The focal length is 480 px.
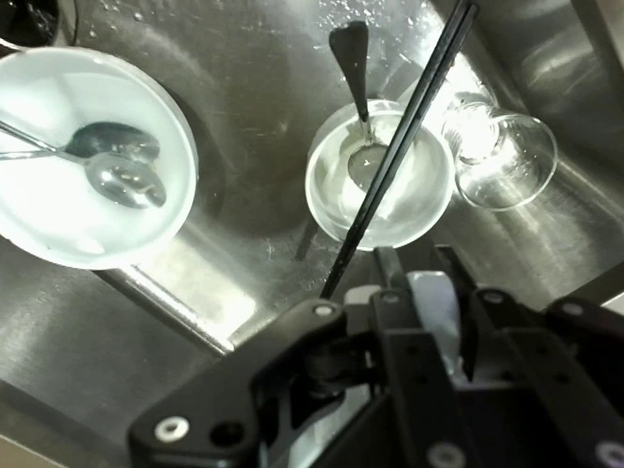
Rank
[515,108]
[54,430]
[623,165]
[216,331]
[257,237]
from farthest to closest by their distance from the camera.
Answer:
1. [216,331]
2. [257,237]
3. [515,108]
4. [54,430]
5. [623,165]

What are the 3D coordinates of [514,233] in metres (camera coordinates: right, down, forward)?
(0.189, 0.000, 0.437)

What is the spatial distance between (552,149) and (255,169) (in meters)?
0.241

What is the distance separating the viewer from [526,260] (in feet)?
1.472

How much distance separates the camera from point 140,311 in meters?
0.466

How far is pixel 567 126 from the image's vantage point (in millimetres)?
318

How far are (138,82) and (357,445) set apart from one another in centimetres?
31.5

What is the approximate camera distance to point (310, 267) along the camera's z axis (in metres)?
0.474

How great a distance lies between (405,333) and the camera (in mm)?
101

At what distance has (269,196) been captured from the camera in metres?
0.439

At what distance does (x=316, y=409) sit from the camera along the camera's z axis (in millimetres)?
120

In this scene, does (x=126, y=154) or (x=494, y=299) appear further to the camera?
(x=126, y=154)

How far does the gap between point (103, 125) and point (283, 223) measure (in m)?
0.172

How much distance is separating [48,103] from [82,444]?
0.244 m

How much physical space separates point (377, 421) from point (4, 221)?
377mm

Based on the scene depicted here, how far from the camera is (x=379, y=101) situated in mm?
357

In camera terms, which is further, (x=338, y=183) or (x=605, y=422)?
(x=338, y=183)

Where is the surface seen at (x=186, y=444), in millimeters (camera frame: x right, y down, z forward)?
(-21, 35, 81)

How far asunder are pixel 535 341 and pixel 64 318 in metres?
0.394

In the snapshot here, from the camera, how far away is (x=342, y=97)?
0.394 meters

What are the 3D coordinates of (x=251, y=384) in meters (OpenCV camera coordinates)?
(-0.012, 0.030, 0.096)

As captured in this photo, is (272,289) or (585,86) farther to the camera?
(272,289)

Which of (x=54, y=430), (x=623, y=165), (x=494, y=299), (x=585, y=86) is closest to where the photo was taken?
(x=494, y=299)
